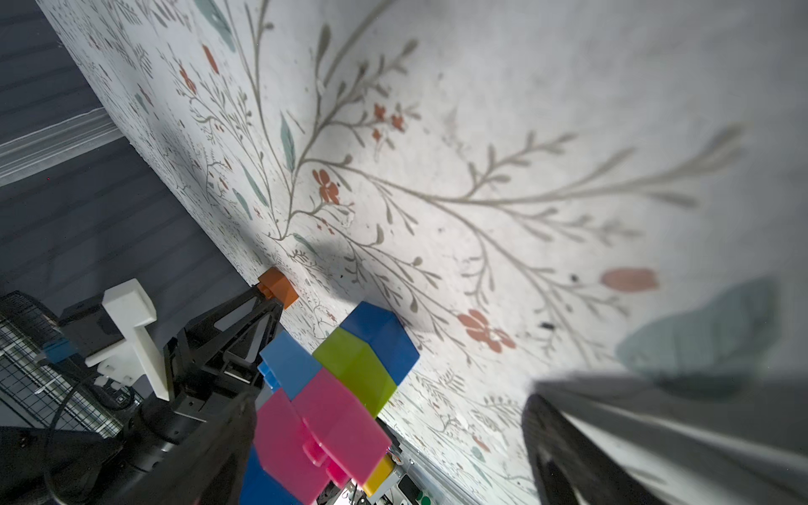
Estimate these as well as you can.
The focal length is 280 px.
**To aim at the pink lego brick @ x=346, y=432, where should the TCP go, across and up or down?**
Roughly 18 mm to the left and 17 mm down.

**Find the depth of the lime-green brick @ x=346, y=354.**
Approximately 134 mm.

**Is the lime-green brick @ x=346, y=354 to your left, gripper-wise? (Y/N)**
Y

